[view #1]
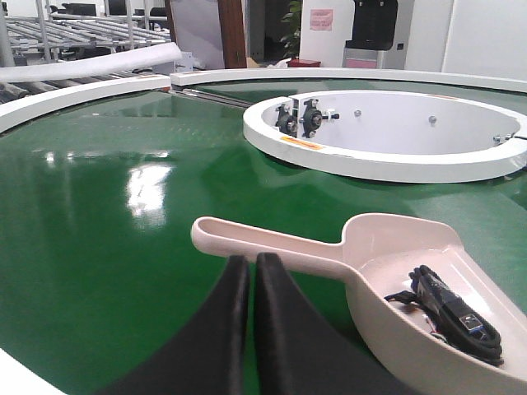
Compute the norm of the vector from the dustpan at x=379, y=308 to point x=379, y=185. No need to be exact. 358 millimeters
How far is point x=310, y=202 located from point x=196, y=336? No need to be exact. 492 millimeters
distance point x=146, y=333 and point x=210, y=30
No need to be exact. 1869 millimeters
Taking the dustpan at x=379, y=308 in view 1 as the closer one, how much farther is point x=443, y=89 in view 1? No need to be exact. 1172 millimeters
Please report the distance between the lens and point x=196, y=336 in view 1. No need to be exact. 74 millimeters
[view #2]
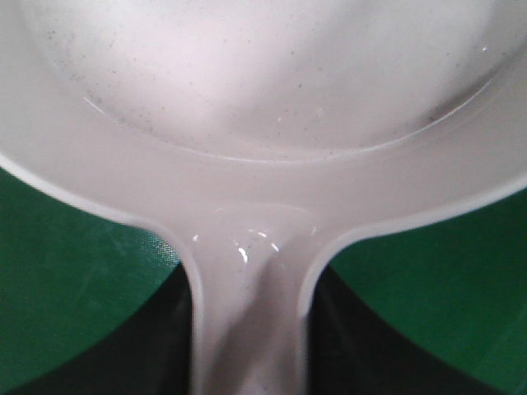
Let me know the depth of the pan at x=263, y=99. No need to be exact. 157 millimeters
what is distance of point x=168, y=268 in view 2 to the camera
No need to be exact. 205 millimeters
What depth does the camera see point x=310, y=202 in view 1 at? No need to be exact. 557 millimeters
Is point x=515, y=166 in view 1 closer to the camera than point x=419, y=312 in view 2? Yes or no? no
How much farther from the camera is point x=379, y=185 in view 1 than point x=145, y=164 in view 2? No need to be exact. 474 millimeters
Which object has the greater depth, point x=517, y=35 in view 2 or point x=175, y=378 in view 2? point x=517, y=35 in view 2
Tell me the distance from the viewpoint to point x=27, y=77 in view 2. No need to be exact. 142 millimeters
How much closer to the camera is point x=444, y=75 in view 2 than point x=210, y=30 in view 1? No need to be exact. 1838 millimeters
